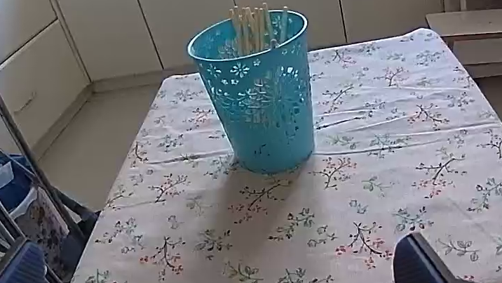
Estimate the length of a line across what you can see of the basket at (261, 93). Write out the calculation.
Physical size: about 10.8 cm
Opposite edges: (211, 101), (310, 89)
Size in pixels = sqrt((310 - 211)^2 + (101 - 89)^2) = 100 px
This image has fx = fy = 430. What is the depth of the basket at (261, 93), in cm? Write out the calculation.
Depth = focal length * physical size / size in pixels = 430 * 10.8 / 100 = 46.4 cm
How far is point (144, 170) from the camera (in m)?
0.578
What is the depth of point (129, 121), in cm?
163.7
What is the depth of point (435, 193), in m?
0.398
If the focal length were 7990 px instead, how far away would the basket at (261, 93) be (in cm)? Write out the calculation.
Depth = focal length * physical size / size in pixels = 7990 * 10.8 / 100 = 862.9 cm
